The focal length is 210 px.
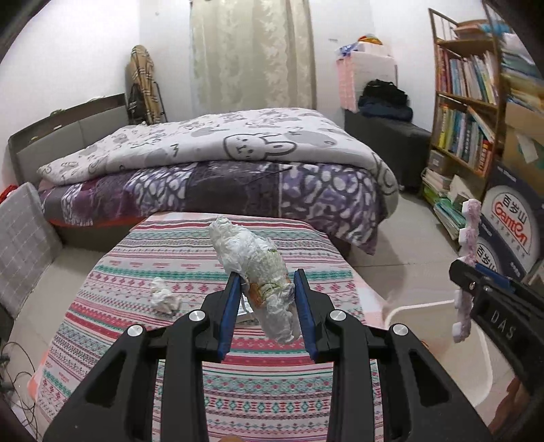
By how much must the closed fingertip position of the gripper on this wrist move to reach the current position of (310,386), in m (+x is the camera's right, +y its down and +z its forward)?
(0.054, 0.170, 0.075)

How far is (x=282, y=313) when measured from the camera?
104 millimetres

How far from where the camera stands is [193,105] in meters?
2.19

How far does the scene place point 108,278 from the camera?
361 millimetres

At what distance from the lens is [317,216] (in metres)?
0.53

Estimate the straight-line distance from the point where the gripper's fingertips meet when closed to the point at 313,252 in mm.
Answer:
293

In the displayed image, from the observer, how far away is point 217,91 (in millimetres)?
2085

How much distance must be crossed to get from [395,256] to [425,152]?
0.68 meters

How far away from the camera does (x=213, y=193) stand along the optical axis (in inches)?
21.51

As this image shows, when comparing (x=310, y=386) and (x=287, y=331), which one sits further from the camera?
(x=310, y=386)

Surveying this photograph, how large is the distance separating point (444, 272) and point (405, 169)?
2.136 ft

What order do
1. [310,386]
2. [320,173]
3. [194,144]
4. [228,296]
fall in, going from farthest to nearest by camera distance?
[194,144] > [320,173] > [310,386] > [228,296]

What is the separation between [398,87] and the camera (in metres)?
1.37

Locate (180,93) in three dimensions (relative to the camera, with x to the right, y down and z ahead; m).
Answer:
(-1.110, -1.663, 2.096)

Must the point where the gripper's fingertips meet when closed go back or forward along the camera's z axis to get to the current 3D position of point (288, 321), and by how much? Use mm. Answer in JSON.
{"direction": "back", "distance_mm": 27}

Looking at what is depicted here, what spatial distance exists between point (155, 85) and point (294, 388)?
3.02 metres

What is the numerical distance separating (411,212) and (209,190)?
1019 millimetres

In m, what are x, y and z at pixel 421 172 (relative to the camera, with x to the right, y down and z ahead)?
(0.907, -0.309, 0.962)

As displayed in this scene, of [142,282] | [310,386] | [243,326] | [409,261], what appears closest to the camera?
[310,386]

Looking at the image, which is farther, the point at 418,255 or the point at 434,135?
the point at 434,135

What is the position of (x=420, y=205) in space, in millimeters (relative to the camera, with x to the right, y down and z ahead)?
(900, -119, 994)

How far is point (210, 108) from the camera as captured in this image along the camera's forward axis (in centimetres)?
221.5

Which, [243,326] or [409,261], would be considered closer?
[243,326]

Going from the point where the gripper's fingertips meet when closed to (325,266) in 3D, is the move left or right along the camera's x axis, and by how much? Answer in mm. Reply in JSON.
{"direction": "right", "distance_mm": 108}

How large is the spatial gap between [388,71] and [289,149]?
1.81m

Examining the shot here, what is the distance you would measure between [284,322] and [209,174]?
1.708 ft

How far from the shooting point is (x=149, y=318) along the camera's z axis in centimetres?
29.4
